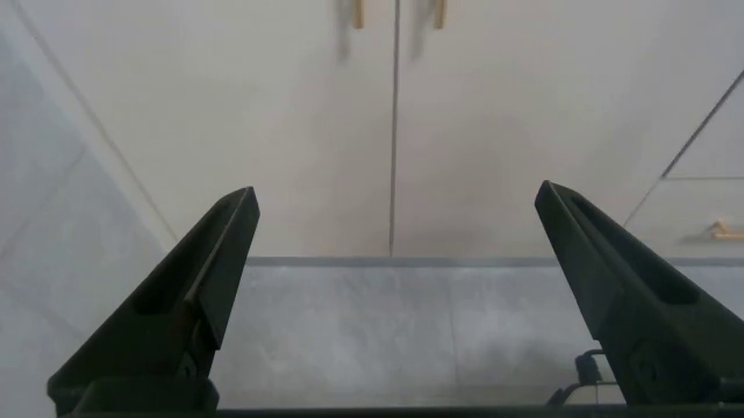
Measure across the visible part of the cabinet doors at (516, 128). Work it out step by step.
Actual span ≈ 38.6 cm
Endpoints: (398, 128), (694, 128)
Span in pixels = 694 - 398 = 296 px
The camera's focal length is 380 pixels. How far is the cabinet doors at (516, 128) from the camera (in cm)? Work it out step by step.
Distance from the camera = focal length * actual span / span in pixels = 380 * 38.6 / 296 = 49.6 cm
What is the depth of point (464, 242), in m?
0.677
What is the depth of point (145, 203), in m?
0.585
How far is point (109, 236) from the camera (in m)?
0.550
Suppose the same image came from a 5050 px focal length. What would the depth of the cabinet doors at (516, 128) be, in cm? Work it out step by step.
Distance from the camera = focal length * actual span / span in pixels = 5050 * 38.6 / 296 = 658.5 cm
